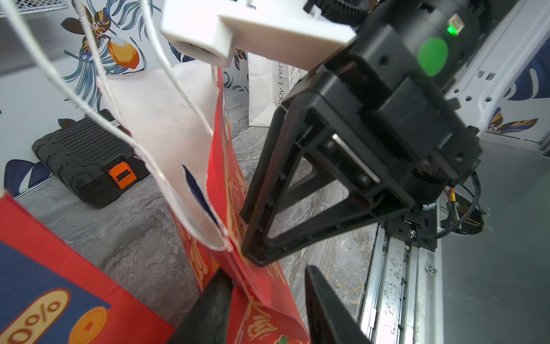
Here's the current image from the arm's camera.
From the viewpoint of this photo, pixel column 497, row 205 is 38 centimeters away.
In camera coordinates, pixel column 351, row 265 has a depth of 32 centimeters.
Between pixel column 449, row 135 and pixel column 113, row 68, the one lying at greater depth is pixel column 113, row 68.
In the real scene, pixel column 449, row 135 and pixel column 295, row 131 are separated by 5 centimeters, point to point.
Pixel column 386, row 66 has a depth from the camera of 7 centimeters.
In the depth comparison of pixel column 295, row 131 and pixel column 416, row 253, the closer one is pixel column 295, row 131.
